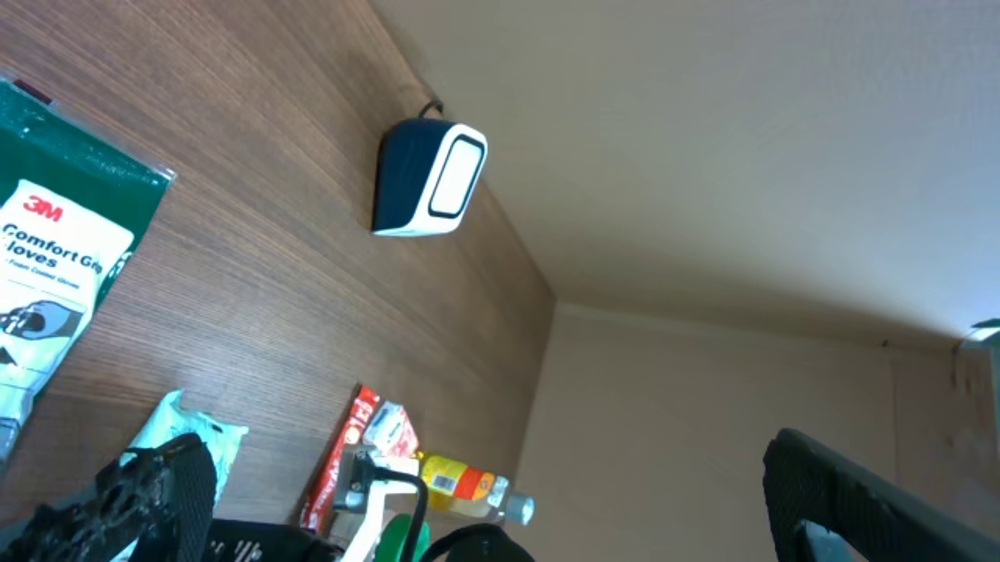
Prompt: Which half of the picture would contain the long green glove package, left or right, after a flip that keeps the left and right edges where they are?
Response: left

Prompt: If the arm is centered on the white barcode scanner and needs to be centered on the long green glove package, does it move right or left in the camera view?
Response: left

